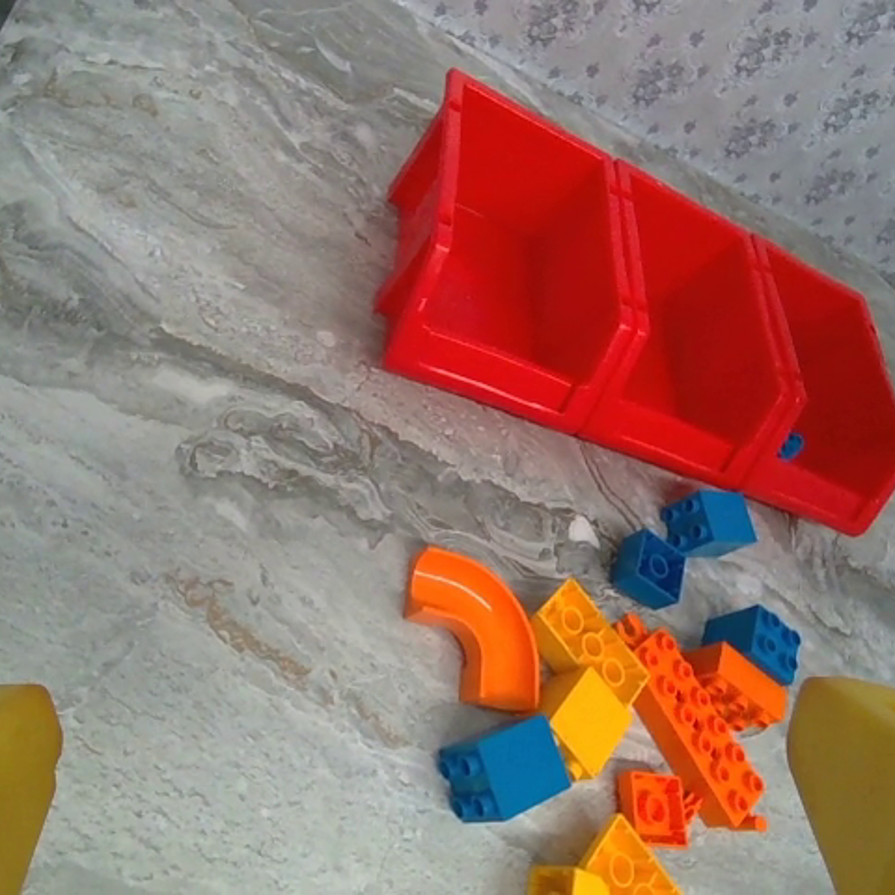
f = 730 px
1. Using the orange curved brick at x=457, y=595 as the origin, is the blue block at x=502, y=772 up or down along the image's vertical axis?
Down
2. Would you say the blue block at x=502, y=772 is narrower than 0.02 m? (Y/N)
N
